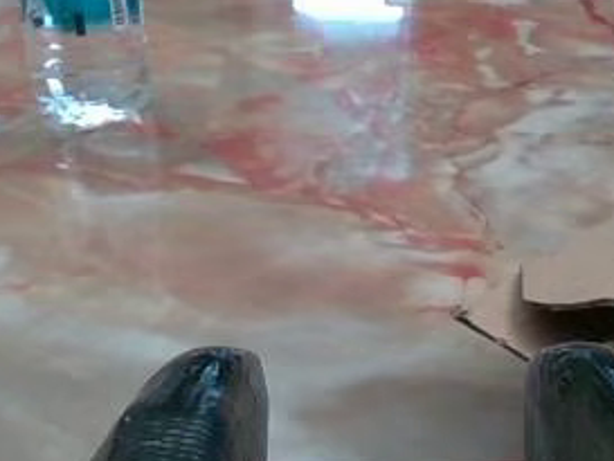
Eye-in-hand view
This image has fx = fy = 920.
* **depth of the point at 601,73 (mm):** 478
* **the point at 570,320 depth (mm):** 208
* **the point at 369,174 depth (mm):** 364
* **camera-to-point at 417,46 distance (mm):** 528
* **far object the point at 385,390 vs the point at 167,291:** point at 167,291
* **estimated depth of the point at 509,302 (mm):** 216
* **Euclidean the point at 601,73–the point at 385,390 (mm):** 304
